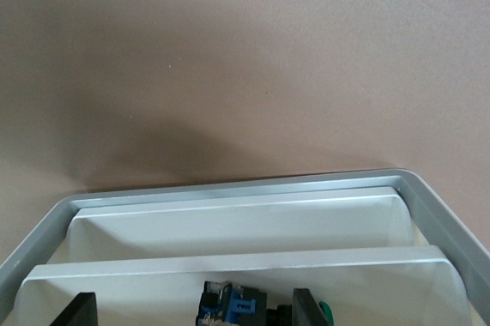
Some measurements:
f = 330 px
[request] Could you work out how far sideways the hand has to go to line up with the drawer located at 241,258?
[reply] 2.4 cm right
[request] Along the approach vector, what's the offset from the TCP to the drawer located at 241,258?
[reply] 3.5 cm
